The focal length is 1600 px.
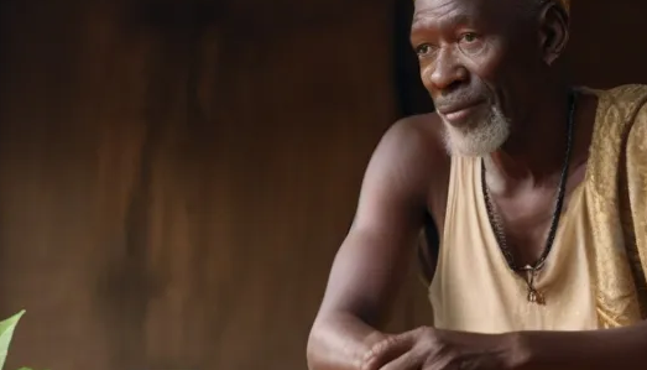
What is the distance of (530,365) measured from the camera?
2.99 m

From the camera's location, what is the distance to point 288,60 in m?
6.03

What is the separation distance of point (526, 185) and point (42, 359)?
293 cm

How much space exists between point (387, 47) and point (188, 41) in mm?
771

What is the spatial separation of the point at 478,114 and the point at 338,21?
2589 millimetres

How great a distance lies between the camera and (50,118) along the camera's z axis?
612cm

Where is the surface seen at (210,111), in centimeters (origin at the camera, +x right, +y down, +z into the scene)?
(-43, -28, 606)

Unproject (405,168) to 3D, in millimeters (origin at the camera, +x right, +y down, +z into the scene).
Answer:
(186, -37, 3648)

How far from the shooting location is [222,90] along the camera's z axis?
19.9 ft

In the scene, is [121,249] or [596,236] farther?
[121,249]

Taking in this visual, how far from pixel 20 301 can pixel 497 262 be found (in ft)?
9.76

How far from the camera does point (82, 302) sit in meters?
6.10

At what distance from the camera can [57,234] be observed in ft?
20.0

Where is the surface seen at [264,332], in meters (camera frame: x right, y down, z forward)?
(-0.22, 0.55, 5.99)

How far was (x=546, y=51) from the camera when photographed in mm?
3577

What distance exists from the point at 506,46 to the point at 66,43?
3.02 metres

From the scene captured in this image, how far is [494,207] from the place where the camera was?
143 inches

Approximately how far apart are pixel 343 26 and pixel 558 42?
2466 millimetres

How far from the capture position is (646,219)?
3.37 meters

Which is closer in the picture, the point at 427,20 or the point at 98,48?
the point at 427,20

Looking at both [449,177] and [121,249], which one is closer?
[449,177]
